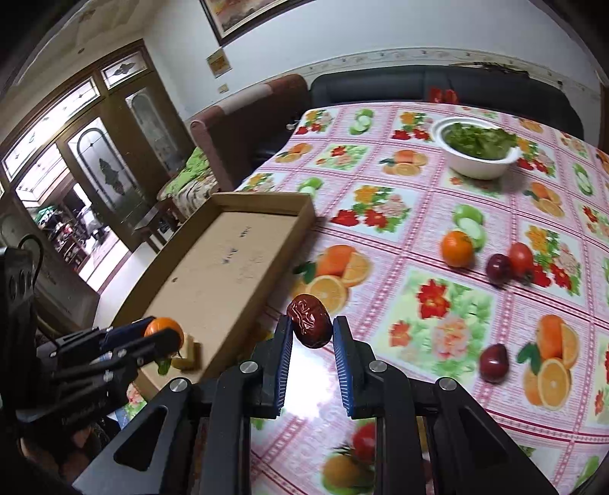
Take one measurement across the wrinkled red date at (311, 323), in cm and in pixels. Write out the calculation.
Actual size ≈ 3.2 cm
Edges: (297, 295), (323, 346)
Apparent size = √((323 - 297)² + (346 - 295)²) = 57 px
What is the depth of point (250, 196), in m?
0.34
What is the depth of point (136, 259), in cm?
221.4
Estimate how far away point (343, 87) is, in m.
1.20
